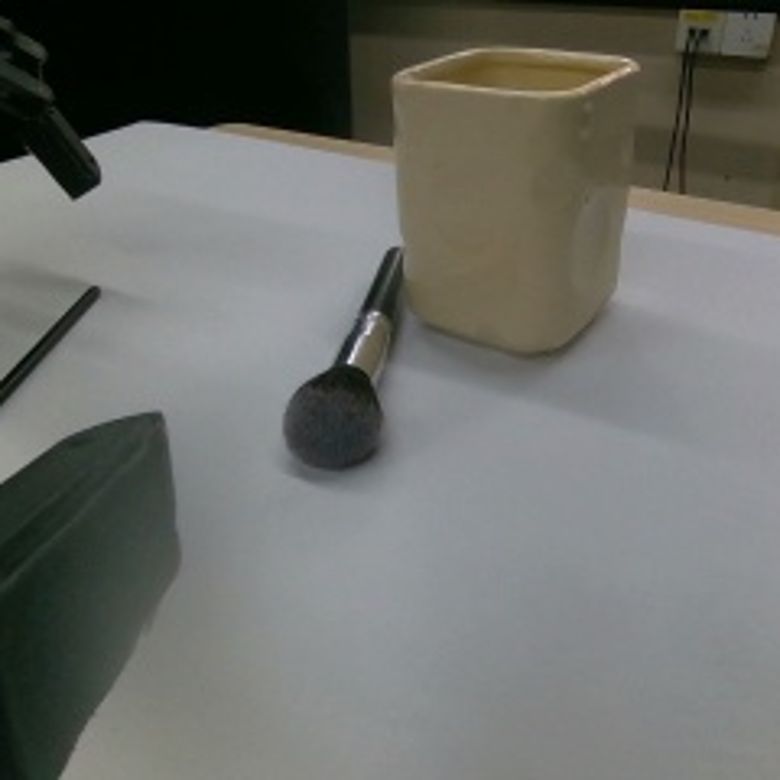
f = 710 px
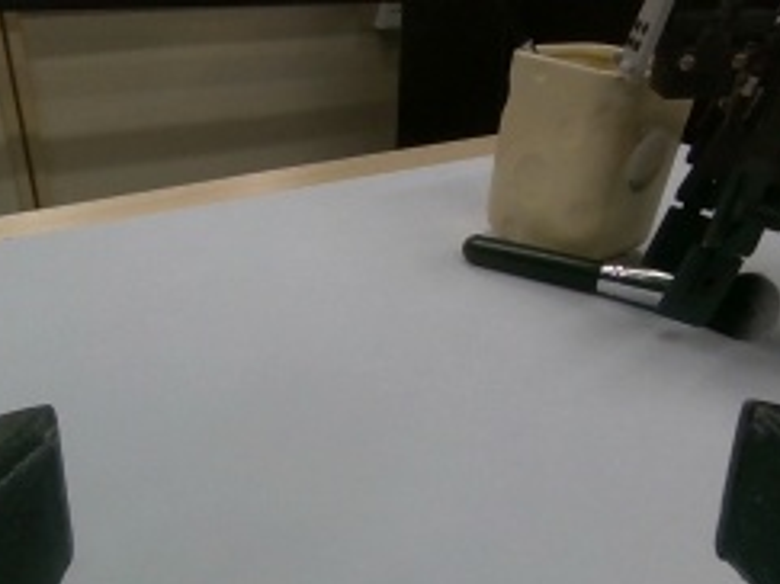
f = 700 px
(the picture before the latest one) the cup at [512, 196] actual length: 13 centimetres.
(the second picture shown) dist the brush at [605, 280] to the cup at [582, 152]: 7 centimetres.
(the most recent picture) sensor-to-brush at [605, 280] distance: 38 centimetres.
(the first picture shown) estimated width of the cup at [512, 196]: 10 centimetres.
